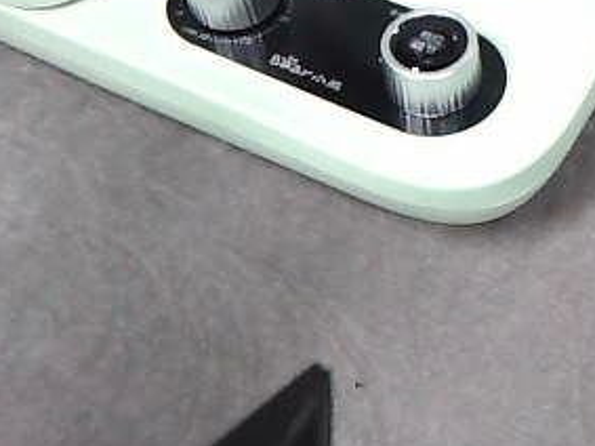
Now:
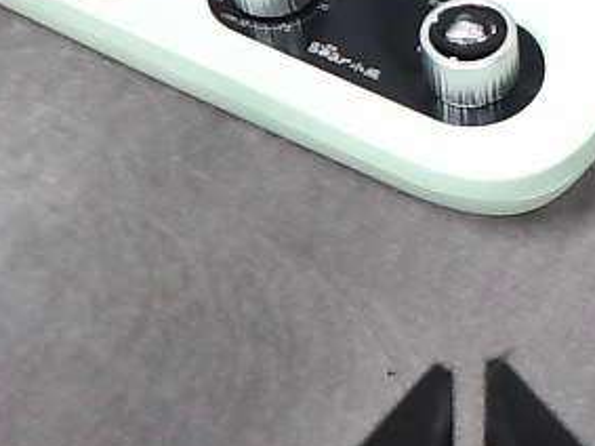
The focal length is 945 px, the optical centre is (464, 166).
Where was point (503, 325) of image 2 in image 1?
[470, 333]
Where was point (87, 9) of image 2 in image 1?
[45, 25]
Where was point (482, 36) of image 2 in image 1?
[443, 47]
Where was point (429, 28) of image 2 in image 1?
[390, 39]
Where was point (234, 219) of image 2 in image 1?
[198, 234]
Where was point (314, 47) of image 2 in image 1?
[275, 59]
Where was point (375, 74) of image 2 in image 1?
[337, 86]
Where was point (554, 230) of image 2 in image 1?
[519, 238]
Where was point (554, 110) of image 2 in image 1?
[515, 118]
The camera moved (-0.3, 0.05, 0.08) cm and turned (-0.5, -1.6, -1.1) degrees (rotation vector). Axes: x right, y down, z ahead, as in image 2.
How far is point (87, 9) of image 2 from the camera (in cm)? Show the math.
Same point in image 1: (45, 25)
Lens distortion: small
Without the rotation = (45, 25) rotated by (0.5, 1.6, 1.1) degrees = (78, 11)
Parallax in x = 78 - 87 = -9 px, too small to triangulate
Estimated depth ≈ 35.8 cm
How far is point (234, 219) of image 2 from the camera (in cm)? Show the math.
Same point in image 1: (198, 234)
Lens distortion: small
Without the rotation = (198, 234) rotated by (0.5, 1.6, 1.1) degrees = (225, 220)
Parallax in x = 225 - 234 = -9 px, too small to triangulate
Estimated depth ≈ 36.7 cm
